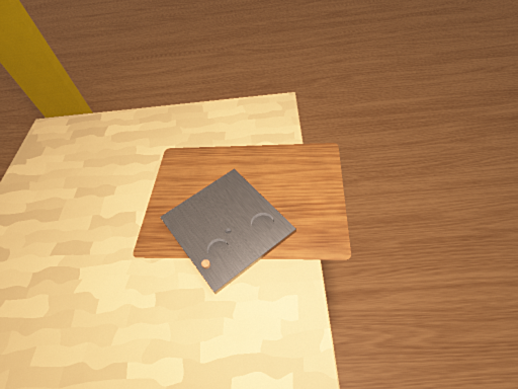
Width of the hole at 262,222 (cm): 4
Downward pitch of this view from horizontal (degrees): 54
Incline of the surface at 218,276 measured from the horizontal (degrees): 0
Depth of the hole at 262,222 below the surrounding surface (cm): 1
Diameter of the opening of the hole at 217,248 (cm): 4
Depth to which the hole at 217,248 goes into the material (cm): 1
